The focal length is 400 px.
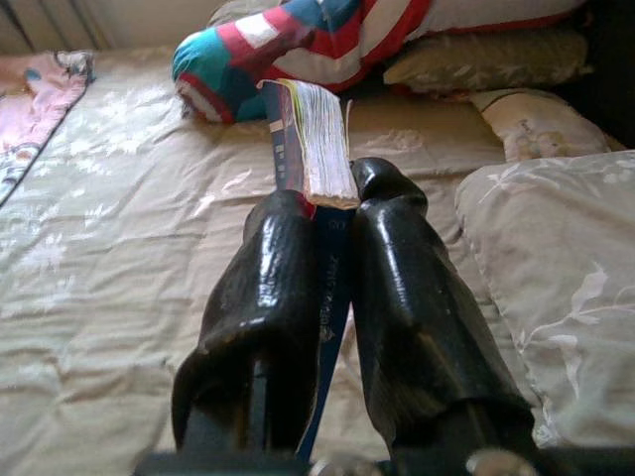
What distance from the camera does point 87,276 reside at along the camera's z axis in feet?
1.947

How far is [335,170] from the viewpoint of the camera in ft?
0.297

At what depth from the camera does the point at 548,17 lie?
76.9 centimetres

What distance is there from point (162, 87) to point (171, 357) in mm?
833

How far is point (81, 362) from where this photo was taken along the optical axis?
485 millimetres

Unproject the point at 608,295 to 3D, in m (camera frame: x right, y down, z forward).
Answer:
(0.285, 0.059, 0.377)

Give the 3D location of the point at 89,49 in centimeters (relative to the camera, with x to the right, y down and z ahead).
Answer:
(-74.9, -62.0, 131.1)

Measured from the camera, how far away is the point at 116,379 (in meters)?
0.465

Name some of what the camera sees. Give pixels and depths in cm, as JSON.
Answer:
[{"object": "thin colourful book", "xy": [313, 139], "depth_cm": 9.8}]

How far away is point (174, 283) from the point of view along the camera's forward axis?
574 millimetres

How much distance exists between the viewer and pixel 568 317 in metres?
0.376

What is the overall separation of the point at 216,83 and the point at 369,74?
13.49 inches

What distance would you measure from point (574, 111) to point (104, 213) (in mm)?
910

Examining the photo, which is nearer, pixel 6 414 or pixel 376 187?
pixel 376 187

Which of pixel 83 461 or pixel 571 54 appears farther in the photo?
pixel 571 54

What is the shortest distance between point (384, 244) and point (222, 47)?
0.853m

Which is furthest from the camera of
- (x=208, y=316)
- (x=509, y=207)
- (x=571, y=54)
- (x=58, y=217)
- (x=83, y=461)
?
(x=571, y=54)

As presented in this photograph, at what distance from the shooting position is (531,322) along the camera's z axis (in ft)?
1.333
